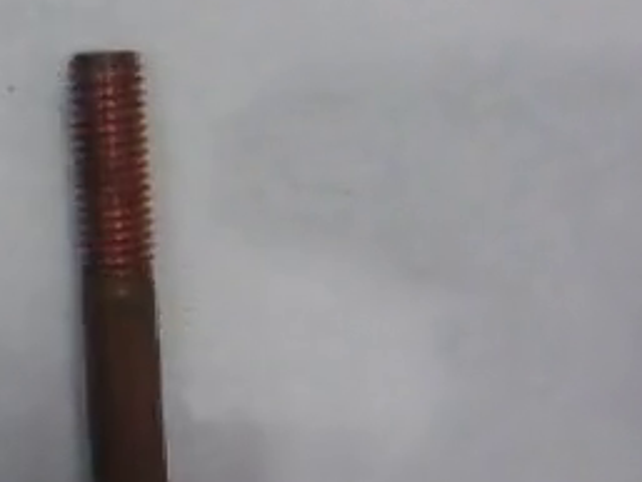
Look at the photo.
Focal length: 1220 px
Of the surface at <503, 398> and the surface at <131, 53>, the more remote from the camera is the surface at <503, 398>.
Looking through the camera, the surface at <508, 1> is about 165 millimeters away.
The surface at <455, 305> lies at roughly 174 millimeters from the camera.
The distance between the camera and the surface at <595, 56> comes out to 169 millimeters.
The range from the camera to the surface at <48, 400> is 164 millimeters.
Between the surface at <455, 305> and the surface at <503, 398>, the distance is 17 millimeters.
